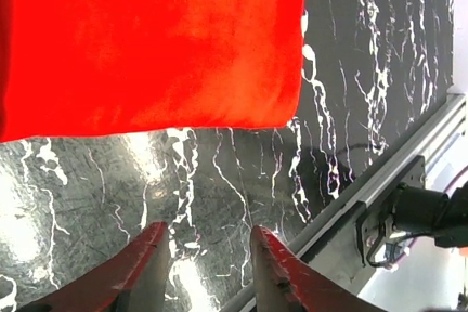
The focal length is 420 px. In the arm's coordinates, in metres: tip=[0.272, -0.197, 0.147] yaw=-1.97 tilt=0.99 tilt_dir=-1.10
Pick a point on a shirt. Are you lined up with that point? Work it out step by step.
Shirt: at (139, 14)
Where the gripper would land, going straight down: (45, 183)
Offset right in the picture ≈ 0.048 m
Offset up in the picture ≈ 0.096 m
Picture right, in the arm's axes = (cos(yaw), sin(yaw)) = (cos(-1.97), sin(-1.97)) = (-0.389, -0.921)
Picture up, in the arm's axes = (-sin(yaw), cos(yaw)) = (0.921, -0.389)
Move = offset right × picture right + offset up × picture up = 0.048 × (-0.389, -0.921) + 0.096 × (0.921, -0.389) = (0.070, -0.082) m
New position = tip + move = (0.272, -0.197) + (0.070, -0.082) = (0.342, -0.279) m
Distance to move = √(0.070² + (-0.082)²) = 0.108 m
Lined up (within 0.02 m)? 0.108 ≥ 0.02, so no
